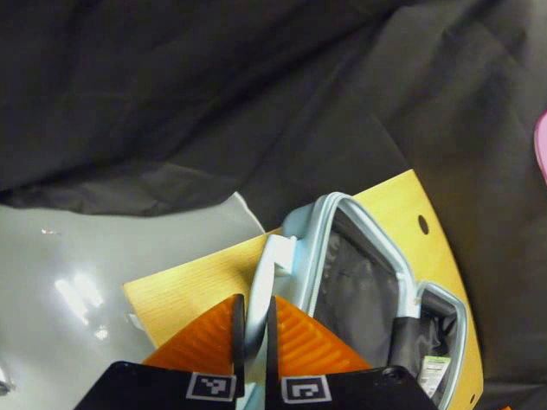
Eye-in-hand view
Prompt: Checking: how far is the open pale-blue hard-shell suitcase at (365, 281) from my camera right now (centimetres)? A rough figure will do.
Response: ~30 centimetres

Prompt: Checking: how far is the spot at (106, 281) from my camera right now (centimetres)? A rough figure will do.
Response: ~72 centimetres

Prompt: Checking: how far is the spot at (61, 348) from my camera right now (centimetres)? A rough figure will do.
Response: ~53 centimetres

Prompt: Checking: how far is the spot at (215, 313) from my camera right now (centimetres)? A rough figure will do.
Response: ~12 centimetres

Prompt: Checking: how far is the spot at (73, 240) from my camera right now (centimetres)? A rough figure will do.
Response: ~69 centimetres

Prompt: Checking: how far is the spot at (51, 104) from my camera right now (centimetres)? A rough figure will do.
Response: ~33 centimetres

